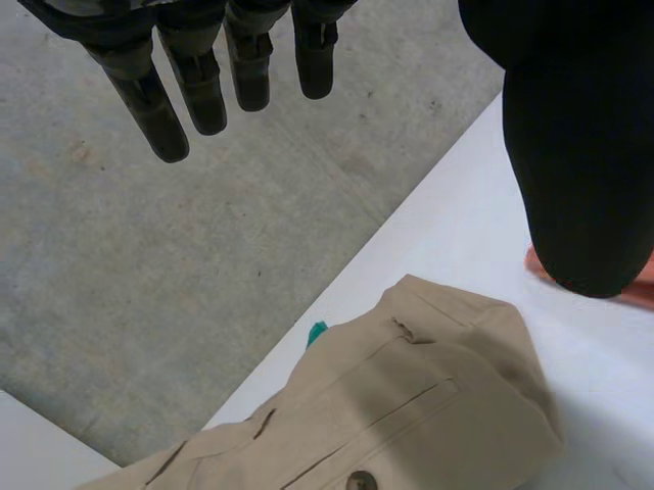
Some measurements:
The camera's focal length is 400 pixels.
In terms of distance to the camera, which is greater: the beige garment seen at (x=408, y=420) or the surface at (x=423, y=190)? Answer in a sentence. Comparing how far the beige garment seen at (x=408, y=420) and the surface at (x=423, y=190) are from the camera, the farther is the surface at (x=423, y=190).
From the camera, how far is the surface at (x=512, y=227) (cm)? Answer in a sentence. The z-distance from the camera to the surface at (x=512, y=227) is 37 cm.
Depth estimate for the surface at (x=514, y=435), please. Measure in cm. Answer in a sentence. The distance between the lens and the surface at (x=514, y=435) is 20 cm.
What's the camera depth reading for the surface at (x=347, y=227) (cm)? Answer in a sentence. The surface at (x=347, y=227) lies at roughly 68 cm from the camera.
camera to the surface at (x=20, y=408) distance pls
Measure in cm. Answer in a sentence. The camera is separated from the surface at (x=20, y=408) by 56 cm.
